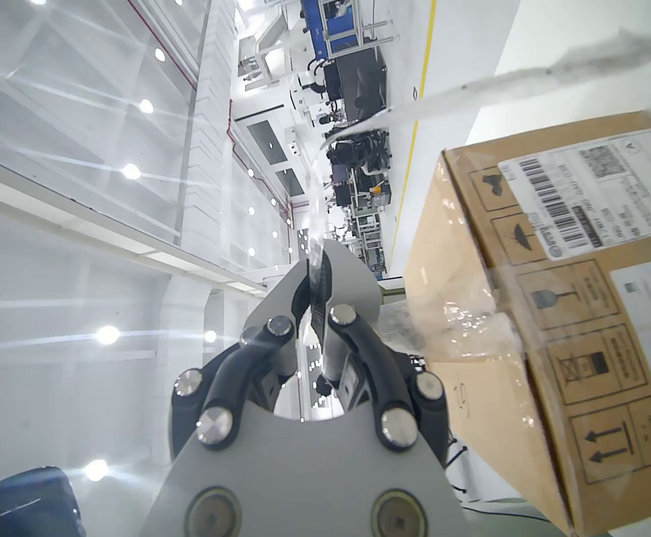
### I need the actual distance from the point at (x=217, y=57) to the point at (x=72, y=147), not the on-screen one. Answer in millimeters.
Roughly 3456 mm

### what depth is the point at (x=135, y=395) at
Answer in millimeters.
Roughly 3327 mm

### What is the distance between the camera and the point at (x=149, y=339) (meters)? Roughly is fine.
Roughly 3.66 m

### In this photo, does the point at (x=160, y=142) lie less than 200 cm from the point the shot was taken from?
No

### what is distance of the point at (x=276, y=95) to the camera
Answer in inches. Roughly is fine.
Roughly 207 in

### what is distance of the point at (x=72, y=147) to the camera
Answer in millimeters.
Roughly 2848 mm

